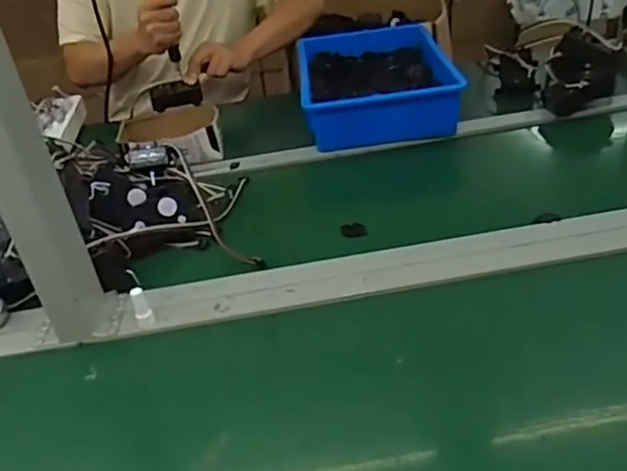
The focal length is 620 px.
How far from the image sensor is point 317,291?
754mm

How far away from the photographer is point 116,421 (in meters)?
0.69

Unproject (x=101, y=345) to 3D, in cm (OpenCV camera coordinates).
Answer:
(-24.4, 12.7, 71.0)

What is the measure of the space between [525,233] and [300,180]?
0.41 metres

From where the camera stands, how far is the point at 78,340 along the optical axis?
73.1cm

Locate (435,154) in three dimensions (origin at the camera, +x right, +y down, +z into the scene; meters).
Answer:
(0.220, -0.147, 1.118)

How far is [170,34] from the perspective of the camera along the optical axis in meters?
1.19

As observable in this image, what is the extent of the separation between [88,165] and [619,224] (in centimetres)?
77.3

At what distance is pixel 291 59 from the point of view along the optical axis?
4.753 ft

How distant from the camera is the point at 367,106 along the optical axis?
41.43 inches

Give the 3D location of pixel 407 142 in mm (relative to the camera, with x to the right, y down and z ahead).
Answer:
(165, -164, 1087)

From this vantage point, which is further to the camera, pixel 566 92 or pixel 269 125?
pixel 269 125

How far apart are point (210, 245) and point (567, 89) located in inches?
26.17

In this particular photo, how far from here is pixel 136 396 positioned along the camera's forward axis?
697 millimetres

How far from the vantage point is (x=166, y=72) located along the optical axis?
146.0cm

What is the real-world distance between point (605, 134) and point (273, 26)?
2.368ft

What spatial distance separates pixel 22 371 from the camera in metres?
0.71

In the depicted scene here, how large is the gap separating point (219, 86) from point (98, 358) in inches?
35.89

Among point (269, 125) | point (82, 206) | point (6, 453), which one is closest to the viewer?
point (6, 453)

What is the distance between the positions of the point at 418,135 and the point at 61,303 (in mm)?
658

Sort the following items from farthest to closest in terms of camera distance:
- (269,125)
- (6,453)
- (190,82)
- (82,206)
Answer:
(269,125)
(190,82)
(82,206)
(6,453)
